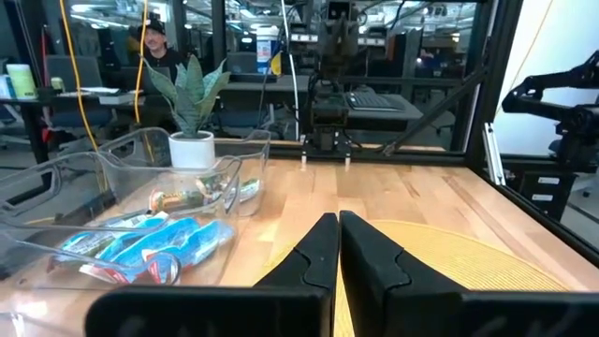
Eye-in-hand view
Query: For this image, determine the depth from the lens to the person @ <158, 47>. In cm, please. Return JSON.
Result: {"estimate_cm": 236.1}
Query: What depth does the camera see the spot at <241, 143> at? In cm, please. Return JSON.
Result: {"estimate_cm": 82.1}
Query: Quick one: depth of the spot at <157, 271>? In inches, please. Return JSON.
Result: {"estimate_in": 12.9}
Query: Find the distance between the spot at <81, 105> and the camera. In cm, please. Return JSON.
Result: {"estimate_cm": 187.3}
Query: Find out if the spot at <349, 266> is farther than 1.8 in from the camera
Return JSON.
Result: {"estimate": true}
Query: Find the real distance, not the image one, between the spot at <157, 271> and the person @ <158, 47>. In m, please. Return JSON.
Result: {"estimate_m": 2.501}
